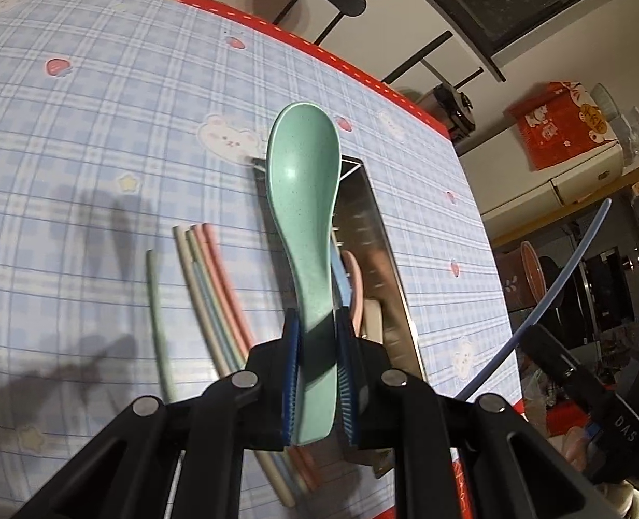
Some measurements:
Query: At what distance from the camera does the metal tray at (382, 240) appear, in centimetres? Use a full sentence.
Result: The range from the camera to the metal tray at (382, 240) is 30.5 centimetres.
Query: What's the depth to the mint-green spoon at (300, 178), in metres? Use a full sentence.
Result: The mint-green spoon at (300, 178) appears at a camera distance of 0.129 metres.
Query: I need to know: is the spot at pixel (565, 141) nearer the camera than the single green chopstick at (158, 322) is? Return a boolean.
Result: False
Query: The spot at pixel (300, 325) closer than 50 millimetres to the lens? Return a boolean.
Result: False
